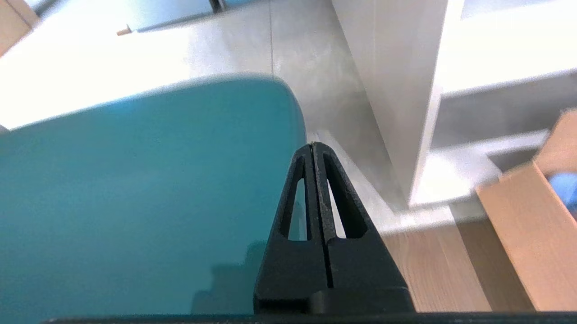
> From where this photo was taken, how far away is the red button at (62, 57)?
Not in the image
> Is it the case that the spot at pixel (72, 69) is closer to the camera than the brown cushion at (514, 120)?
Not visible
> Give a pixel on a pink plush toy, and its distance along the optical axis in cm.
Can't see any pink plush toy
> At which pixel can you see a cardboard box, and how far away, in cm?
(527, 233), 56.9 centimetres
